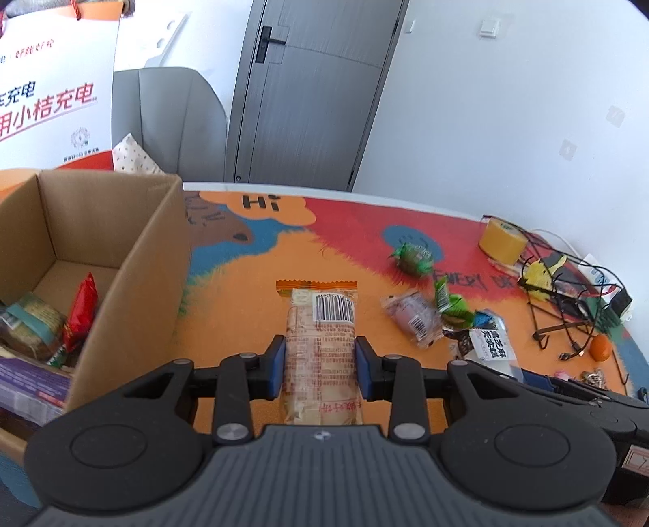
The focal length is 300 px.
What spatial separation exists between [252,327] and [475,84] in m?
1.216

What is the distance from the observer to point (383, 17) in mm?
1295

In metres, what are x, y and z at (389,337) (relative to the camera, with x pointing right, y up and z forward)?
(0.063, -0.060, 0.265)

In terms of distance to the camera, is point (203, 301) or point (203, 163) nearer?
point (203, 301)

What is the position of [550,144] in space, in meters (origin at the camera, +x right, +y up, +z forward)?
(0.678, 0.377, 0.639)

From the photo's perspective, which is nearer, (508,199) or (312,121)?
(508,199)

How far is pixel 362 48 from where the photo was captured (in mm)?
1426

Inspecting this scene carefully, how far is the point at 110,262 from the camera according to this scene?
23.1cm

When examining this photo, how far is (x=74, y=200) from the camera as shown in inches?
7.36

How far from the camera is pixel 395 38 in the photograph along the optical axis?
1.389 m

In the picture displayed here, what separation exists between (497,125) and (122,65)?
1835 millimetres

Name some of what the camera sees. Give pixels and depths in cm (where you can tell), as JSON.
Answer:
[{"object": "paper bag", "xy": [49, 81]}, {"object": "long orange-ended biscuit pack", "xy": [321, 320], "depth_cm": 15.0}, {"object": "red packet", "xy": [83, 304], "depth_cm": 16.7}, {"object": "open cardboard box", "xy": [134, 260], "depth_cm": 12.8}, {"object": "orange fruit", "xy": [600, 349]}]

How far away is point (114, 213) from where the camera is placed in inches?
7.97

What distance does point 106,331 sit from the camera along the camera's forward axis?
3.87 inches

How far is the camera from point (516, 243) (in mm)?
418

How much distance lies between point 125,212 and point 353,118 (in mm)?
1819

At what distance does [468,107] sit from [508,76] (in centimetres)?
23.9

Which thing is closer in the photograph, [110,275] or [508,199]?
[110,275]
